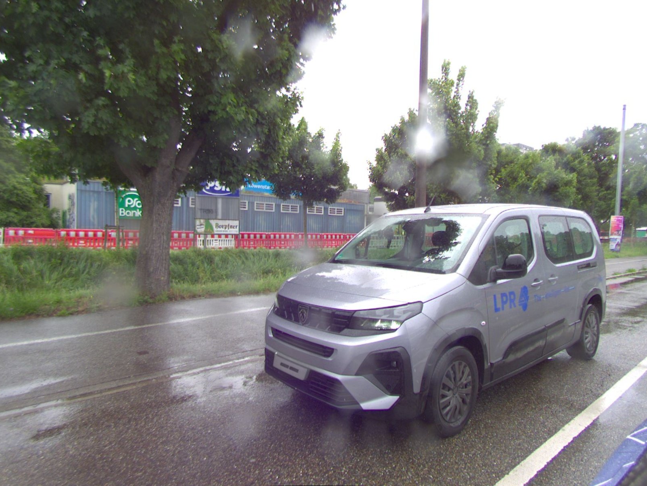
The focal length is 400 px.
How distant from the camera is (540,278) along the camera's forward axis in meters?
3.96

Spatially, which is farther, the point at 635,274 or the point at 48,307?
the point at 635,274

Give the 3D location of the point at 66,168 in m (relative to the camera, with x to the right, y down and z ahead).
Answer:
(-5.34, -1.50, 8.27)

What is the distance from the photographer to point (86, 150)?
672 cm

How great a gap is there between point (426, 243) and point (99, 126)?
508 cm

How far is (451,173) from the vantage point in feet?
47.9

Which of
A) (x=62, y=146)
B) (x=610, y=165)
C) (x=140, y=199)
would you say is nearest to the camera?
(x=62, y=146)

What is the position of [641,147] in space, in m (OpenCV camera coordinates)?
(32.06, -9.28, 40.79)

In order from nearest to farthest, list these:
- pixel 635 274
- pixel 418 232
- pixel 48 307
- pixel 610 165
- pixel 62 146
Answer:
pixel 418 232 → pixel 62 146 → pixel 48 307 → pixel 635 274 → pixel 610 165

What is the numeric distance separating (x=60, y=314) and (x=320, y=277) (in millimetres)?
5125

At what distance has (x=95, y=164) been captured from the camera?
8.25 metres

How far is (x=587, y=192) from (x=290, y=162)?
1294 inches

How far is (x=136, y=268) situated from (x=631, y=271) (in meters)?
18.4

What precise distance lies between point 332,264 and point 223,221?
14.2 meters

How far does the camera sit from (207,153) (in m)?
8.62

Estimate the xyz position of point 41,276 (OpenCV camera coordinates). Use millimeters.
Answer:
(-8278, 938, 11695)

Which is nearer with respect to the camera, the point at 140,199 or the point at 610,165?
the point at 140,199

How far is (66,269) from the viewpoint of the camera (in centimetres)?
1226

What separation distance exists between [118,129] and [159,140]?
73cm

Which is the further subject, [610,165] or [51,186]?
[610,165]

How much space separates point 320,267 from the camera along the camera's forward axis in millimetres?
3957

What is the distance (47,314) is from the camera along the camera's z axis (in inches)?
252

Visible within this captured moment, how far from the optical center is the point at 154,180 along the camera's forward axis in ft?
24.9
